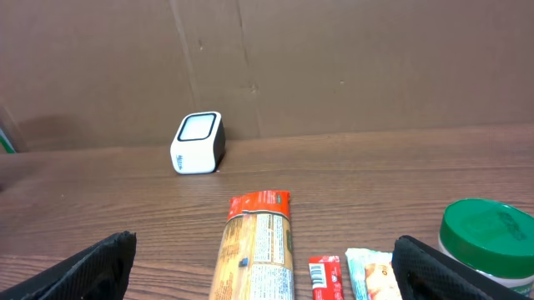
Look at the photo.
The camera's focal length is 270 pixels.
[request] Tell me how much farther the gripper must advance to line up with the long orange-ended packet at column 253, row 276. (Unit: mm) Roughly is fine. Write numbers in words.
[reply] one hundred sixteen millimetres
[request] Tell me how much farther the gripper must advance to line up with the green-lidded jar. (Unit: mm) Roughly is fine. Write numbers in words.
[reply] ninety-three millimetres
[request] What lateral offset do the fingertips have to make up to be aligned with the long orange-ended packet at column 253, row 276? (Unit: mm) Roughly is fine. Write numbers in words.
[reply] left twelve millimetres
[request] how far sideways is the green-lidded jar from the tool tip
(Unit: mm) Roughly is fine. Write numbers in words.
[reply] right one hundred seventy-four millimetres
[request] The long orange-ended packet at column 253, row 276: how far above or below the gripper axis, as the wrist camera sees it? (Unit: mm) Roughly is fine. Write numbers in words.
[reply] down one hundred fifty-one millimetres
